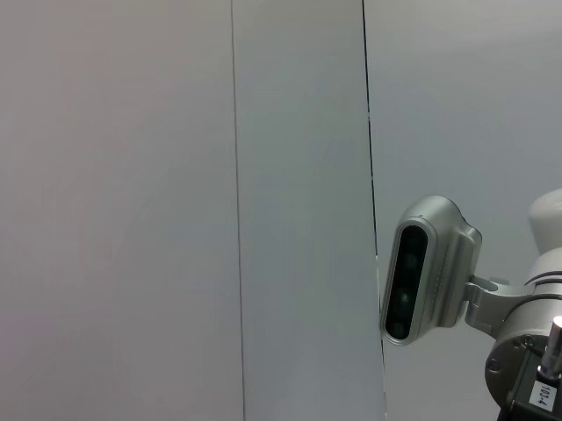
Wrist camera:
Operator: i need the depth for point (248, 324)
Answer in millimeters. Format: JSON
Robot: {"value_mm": 658}
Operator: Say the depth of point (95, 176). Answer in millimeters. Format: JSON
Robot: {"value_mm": 508}
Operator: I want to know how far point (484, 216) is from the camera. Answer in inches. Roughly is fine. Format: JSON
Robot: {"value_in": 33}
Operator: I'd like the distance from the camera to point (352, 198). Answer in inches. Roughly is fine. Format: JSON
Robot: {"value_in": 34}
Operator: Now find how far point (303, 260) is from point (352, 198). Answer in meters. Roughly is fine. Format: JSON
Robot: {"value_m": 0.17}
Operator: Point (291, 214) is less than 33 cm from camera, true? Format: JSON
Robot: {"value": false}
